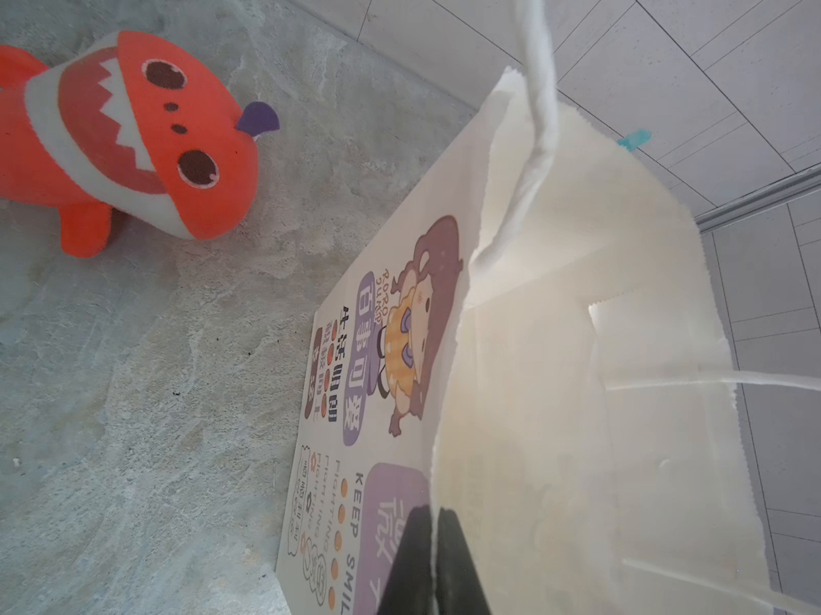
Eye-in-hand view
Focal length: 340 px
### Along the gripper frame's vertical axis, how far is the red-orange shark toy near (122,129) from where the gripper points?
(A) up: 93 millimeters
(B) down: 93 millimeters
(A)

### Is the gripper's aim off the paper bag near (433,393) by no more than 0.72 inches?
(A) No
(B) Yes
(A)

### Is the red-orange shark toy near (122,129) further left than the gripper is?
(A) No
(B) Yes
(B)

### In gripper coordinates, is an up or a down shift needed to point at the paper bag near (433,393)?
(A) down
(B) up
(B)

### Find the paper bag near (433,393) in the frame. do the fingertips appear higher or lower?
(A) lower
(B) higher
(A)

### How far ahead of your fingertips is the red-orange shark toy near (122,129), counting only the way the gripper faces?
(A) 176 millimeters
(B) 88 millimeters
(A)

